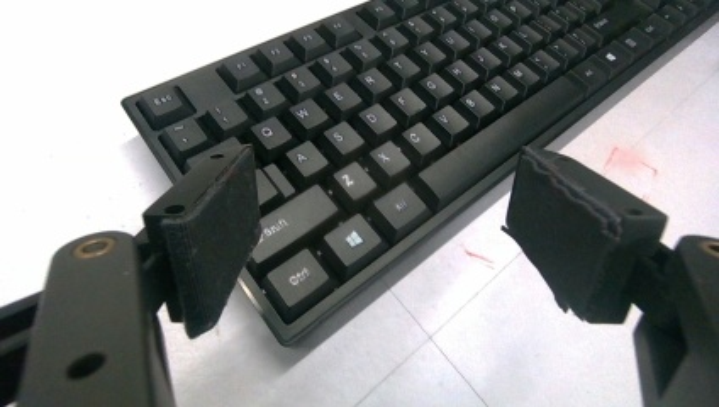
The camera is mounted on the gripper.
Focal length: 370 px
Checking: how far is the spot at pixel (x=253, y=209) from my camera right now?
Around 10.6 centimetres.

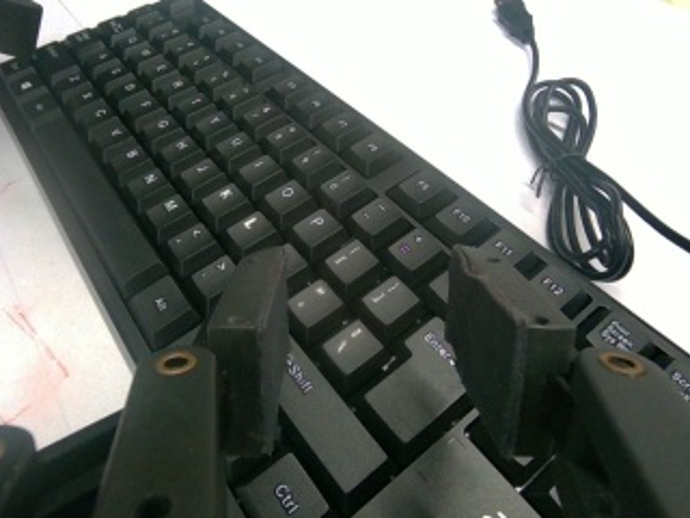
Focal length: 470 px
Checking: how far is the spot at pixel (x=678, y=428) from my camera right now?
Around 5.7 centimetres.

